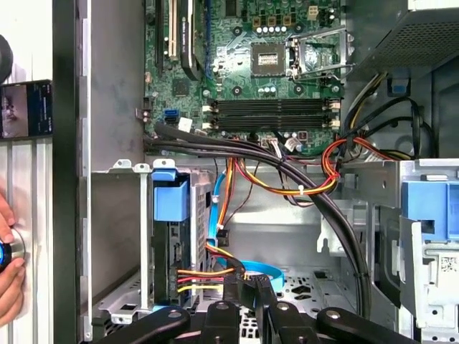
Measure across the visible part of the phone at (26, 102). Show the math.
True size ≈ 7.8 cm
Endpoints: (26, 82), (26, 137)
Size in the image = 137 - 82 = 55 px
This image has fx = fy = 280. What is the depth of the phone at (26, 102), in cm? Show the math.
Depth = focal length · true size / size in the image = 280 · 7.8 / 55 = 39.7 cm
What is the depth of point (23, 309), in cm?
40.5
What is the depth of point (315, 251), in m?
0.36
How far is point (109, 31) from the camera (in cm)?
28.8
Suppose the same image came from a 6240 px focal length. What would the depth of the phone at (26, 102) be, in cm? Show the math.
Depth = focal length · true size / size in the image = 6240 · 7.8 / 55 = 884.9 cm
